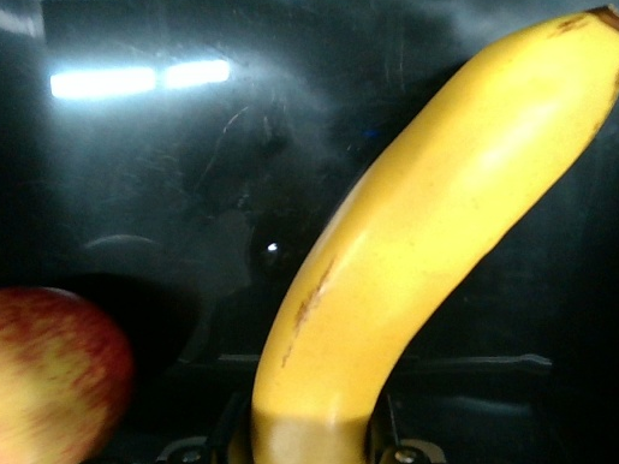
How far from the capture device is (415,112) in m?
0.16

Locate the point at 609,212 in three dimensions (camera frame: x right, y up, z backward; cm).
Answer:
(10.3, 0.7, -15.2)

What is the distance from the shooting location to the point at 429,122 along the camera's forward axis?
11.5 cm

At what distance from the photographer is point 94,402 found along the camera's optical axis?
0.15 meters

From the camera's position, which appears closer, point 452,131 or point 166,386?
point 452,131

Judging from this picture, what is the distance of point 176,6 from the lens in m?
0.16

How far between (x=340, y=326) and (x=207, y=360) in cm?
9.1

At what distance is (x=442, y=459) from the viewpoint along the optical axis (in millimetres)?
118

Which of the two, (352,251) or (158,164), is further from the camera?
(158,164)

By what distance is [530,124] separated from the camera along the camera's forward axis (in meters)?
0.10

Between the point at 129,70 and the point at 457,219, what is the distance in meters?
0.13

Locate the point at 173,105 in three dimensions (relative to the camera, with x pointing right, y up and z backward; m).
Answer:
(-0.047, 0.044, -0.169)

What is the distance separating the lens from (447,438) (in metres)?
0.18

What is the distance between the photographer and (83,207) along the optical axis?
0.606 feet

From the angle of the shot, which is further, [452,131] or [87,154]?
[87,154]

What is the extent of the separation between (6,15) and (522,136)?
17.5cm

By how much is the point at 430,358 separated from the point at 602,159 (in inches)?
3.66

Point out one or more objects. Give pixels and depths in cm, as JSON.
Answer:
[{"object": "glossy box floor", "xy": [131, 182], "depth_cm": 18.0}, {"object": "banana", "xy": [432, 242], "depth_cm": 10.9}]
